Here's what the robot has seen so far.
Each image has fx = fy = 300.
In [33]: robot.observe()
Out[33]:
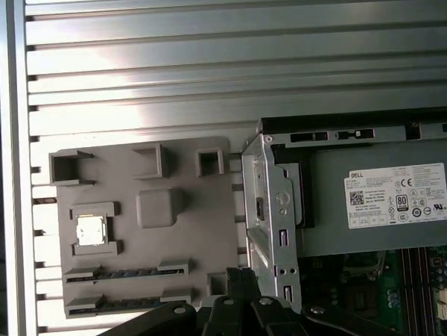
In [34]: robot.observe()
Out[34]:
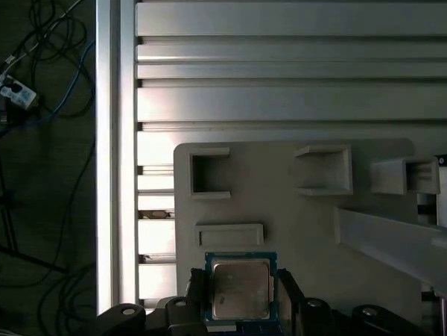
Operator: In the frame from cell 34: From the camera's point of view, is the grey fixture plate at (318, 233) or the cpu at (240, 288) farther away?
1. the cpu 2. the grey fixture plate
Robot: 2.
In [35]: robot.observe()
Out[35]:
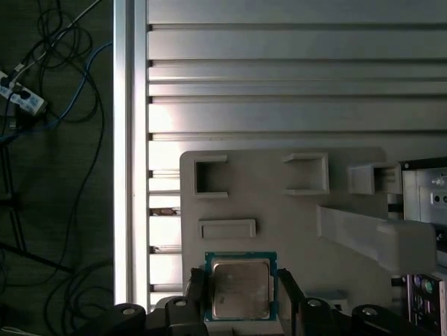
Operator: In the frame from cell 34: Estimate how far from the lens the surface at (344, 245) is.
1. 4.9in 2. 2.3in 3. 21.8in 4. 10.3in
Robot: 4.
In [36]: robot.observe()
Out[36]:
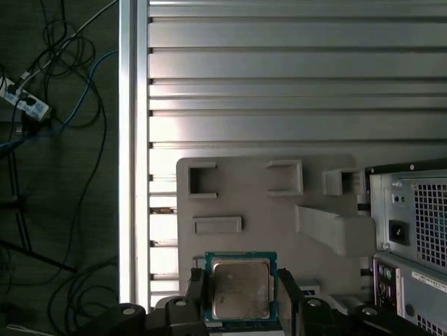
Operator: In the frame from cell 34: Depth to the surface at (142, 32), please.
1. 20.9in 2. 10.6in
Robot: 2.
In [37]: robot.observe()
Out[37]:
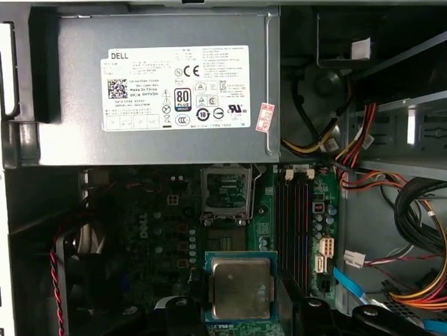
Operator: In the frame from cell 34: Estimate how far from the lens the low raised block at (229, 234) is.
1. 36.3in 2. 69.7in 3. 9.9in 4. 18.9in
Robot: 3.
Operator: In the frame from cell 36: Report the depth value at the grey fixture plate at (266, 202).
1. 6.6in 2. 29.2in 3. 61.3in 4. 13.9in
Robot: 4.
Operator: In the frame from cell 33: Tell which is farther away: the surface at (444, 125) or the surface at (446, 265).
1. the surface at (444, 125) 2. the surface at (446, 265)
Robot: 2.
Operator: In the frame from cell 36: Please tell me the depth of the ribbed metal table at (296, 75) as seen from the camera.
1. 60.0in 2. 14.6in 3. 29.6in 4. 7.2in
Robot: 2.
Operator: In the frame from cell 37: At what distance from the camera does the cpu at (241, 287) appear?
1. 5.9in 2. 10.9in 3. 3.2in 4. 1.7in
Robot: 1.
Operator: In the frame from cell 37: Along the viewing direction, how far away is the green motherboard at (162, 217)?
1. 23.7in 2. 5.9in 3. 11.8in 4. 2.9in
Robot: 3.
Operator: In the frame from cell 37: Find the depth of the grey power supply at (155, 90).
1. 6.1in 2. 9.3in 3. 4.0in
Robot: 1.
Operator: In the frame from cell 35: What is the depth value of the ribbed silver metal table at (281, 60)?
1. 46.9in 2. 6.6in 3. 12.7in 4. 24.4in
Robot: 3.
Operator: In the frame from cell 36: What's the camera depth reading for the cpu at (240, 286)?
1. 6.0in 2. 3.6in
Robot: 1.
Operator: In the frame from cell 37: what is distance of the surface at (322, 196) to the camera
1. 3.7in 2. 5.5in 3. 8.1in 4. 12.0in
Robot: 4.
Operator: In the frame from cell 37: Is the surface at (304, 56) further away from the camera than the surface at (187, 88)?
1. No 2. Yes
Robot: 2.
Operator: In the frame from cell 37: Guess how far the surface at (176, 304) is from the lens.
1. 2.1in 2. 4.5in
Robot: 2.
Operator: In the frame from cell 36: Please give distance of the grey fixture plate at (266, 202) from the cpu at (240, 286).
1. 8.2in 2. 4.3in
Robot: 1.
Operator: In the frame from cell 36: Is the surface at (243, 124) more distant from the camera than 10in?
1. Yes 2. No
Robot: 1.
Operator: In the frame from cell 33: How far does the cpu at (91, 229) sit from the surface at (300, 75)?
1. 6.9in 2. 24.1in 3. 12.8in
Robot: 3.
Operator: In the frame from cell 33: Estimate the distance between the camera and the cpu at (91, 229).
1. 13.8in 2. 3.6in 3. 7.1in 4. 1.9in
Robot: 1.
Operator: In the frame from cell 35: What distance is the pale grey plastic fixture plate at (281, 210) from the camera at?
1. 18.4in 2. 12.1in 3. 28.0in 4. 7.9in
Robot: 2.
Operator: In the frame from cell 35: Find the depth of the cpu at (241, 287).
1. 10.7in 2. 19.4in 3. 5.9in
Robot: 3.
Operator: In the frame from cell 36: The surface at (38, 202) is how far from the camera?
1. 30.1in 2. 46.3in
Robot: 2.
